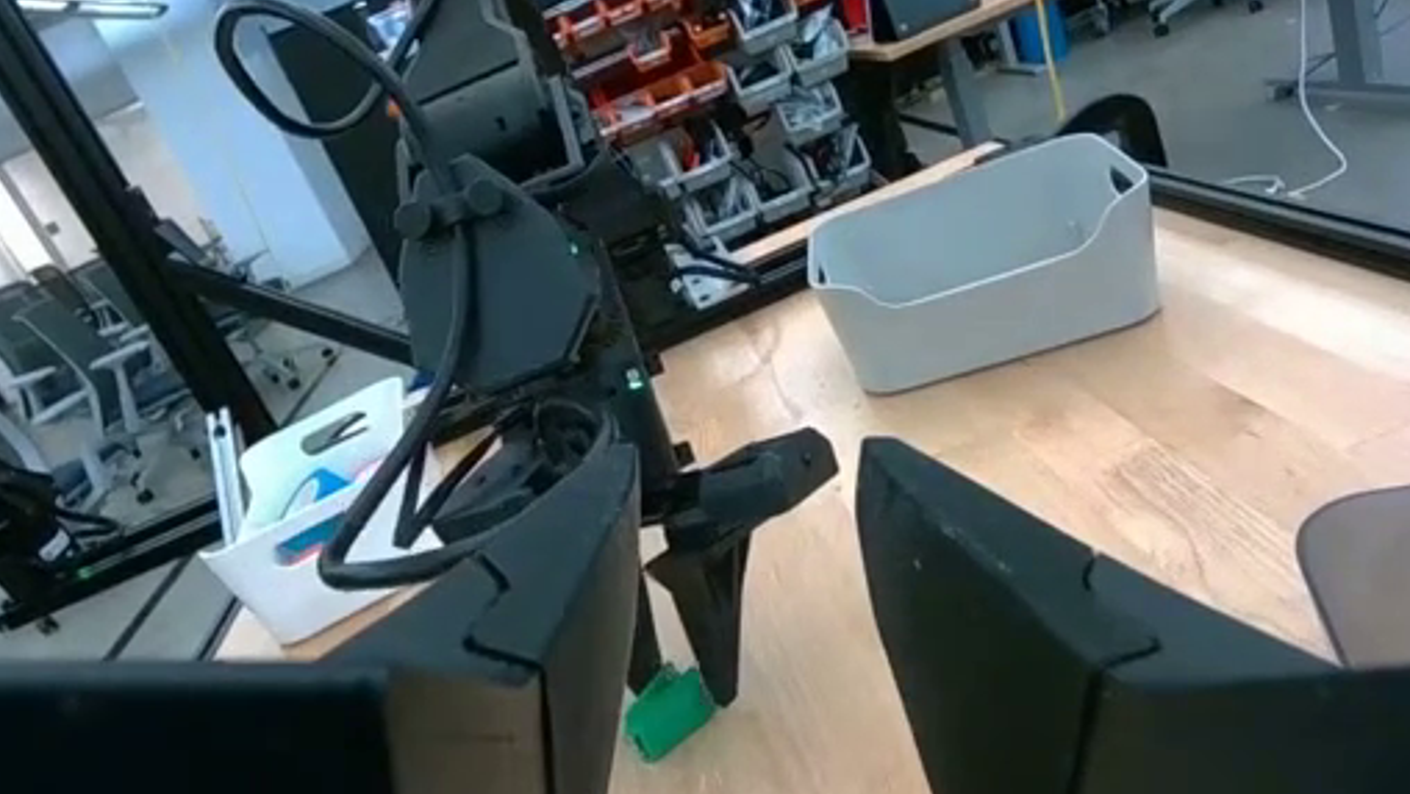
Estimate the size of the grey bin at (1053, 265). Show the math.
Actual size ≈ 17.9 cm
Opposite edges: (832, 318), (1150, 212)
Apparent size = √((1150 − 832)² + (318 − 212)²) = 335 px
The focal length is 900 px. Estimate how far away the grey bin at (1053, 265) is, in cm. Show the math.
Depth = focal length × actual size ÷ apparent size = 900 × 17.9 ÷ 335 = 48.1 cm
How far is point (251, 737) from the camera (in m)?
0.035
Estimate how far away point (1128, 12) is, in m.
4.555
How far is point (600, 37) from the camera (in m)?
2.280
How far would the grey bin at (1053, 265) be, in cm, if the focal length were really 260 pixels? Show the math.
Depth = focal length × actual size ÷ apparent size = 260 × 17.9 ÷ 335 = 13.9 cm
